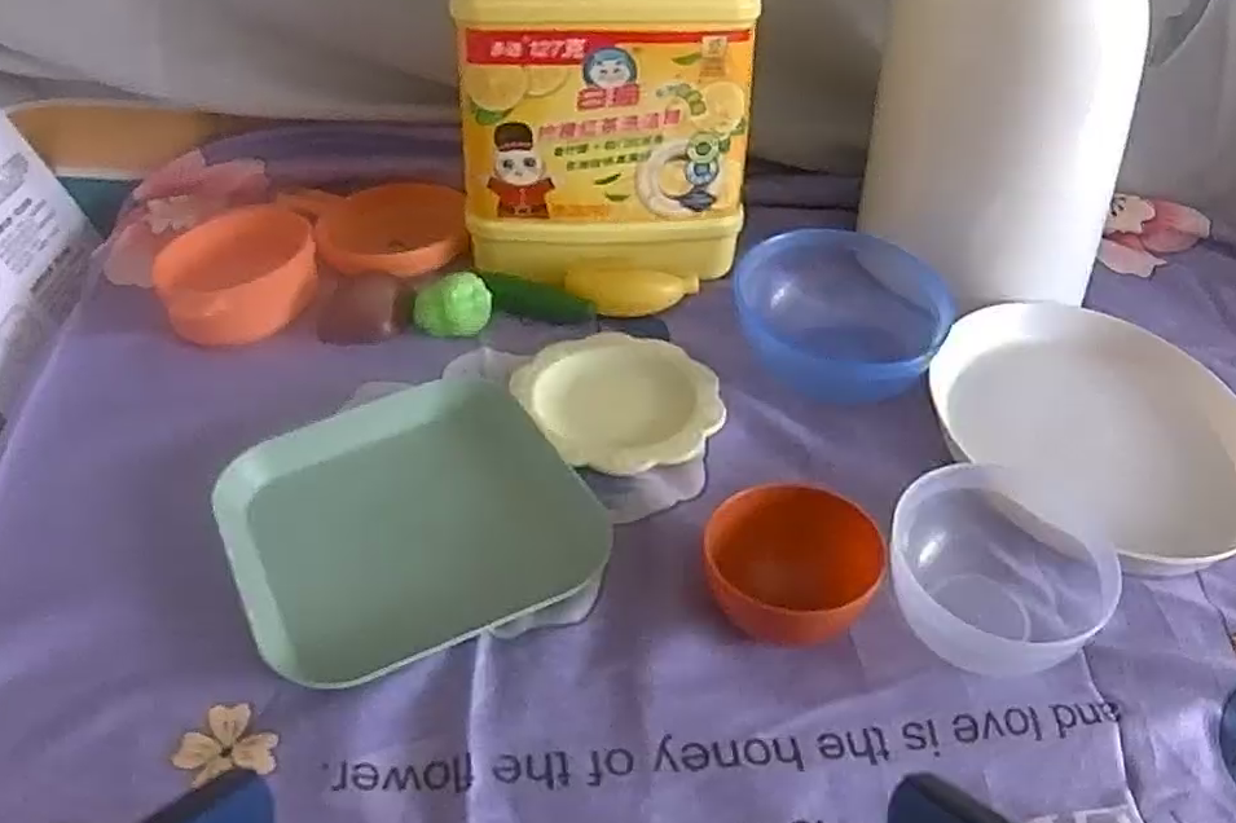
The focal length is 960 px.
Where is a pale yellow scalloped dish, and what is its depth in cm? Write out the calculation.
Position in the image: (614, 400)
Opposite edges: (537, 424), (715, 378)
Apparent span = √((715 − 537)² + (424 − 378)²) = 184 px
Actual span ≈ 8.8 cm
Depth = focal length × actual span / apparent span = 960 × 8.8 / 184 = 45.9 cm
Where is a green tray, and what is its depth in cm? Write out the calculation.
Position in the image: (390, 528)
Opposite edges: (239, 591), (564, 462)
Apparent span = √((564 − 239)² + (591 − 462)²) = 350 px
Actual span ≈ 14.3 cm
Depth = focal length × actual span / apparent span = 960 × 14.3 / 350 = 39.2 cm
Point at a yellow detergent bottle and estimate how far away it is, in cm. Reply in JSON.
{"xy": [606, 49], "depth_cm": 41.6}
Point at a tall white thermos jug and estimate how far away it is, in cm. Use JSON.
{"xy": [1016, 44], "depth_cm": 38.7}
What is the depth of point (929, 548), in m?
0.36
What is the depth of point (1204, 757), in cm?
30.5
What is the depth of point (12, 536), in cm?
39.7
